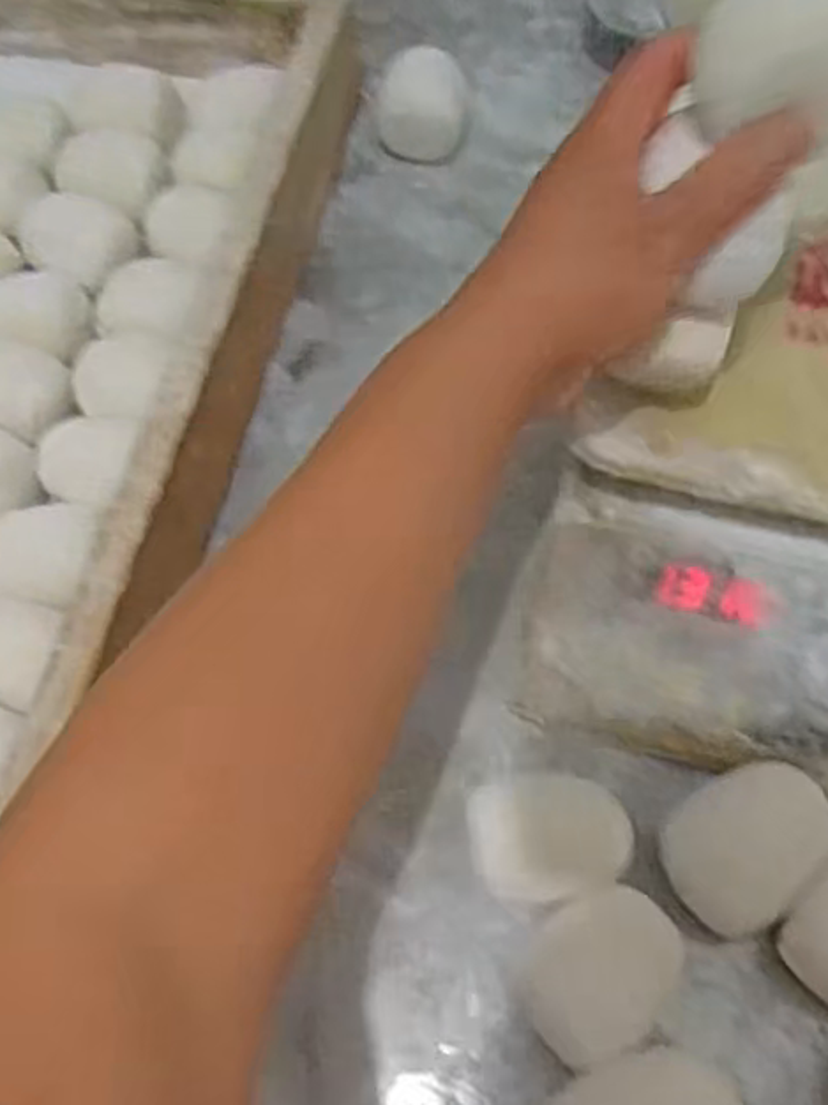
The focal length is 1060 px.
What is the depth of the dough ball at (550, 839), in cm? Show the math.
Endpoints: (468, 837), (634, 837)
True size ≈ 6.4 cm
Size in the image = 634 - 468 = 166 px
Distance = focal length * true size / size in the image = 1060 * 6.4 / 166 = 40.9 cm
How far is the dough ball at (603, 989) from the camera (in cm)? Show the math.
Endpoints: (664, 912), (540, 1037)
True size ≈ 6.6 cm
Size in the image = sqrt((664 - 540)^2 + (1037 - 912)^2) = 176 px
Distance = focal length * true size / size in the image = 1060 * 6.6 / 176 = 39.8 cm
